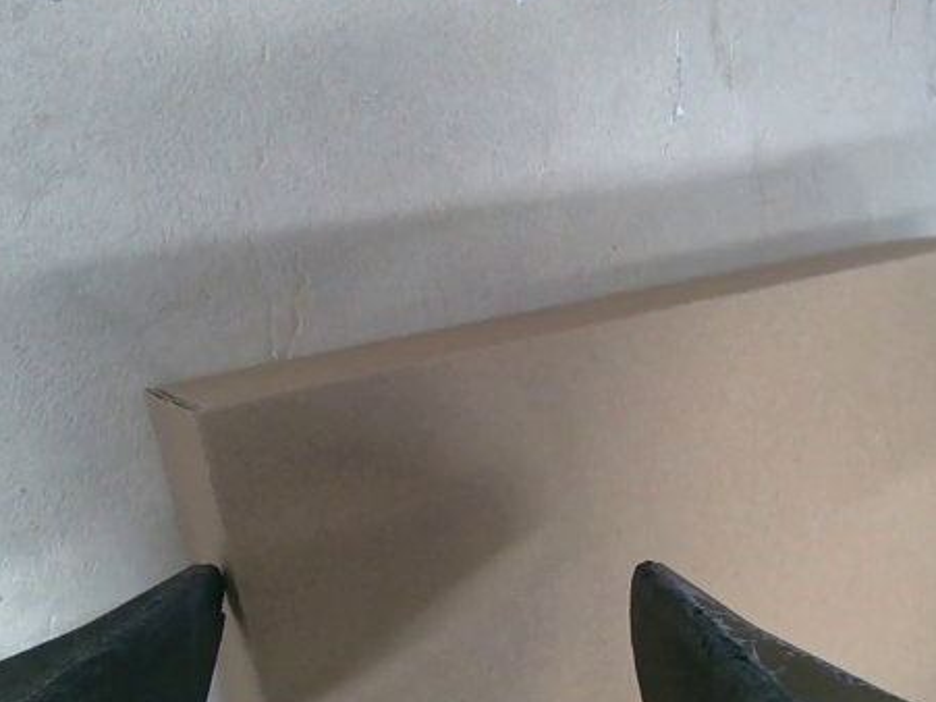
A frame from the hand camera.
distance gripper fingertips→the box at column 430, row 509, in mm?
15 millimetres.
